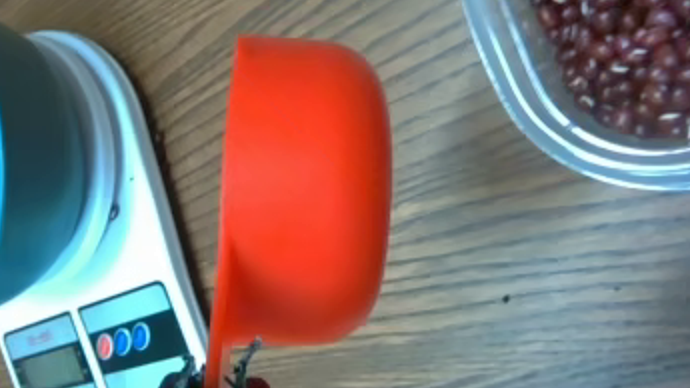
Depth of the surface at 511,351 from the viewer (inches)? 10.4 in
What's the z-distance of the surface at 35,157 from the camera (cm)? 25.7 cm
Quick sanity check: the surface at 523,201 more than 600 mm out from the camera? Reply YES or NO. NO
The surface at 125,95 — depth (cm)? 32.0 cm
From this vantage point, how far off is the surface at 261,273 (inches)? 3.5 in
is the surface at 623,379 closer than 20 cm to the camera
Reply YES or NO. NO
